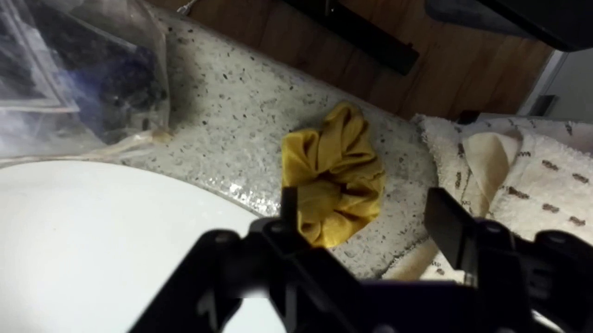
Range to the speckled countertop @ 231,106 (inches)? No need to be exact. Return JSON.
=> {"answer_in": 9}
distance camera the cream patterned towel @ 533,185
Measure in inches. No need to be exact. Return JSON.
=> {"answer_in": 7}
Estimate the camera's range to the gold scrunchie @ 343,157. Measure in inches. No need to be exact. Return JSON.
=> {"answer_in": 8}
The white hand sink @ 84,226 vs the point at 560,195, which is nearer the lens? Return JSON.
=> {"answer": "point at 560,195"}
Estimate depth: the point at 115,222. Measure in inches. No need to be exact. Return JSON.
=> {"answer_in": 10}
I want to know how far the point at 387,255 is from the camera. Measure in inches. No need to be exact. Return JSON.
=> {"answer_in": 9}
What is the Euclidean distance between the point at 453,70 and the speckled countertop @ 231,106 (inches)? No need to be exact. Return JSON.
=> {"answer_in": 37}
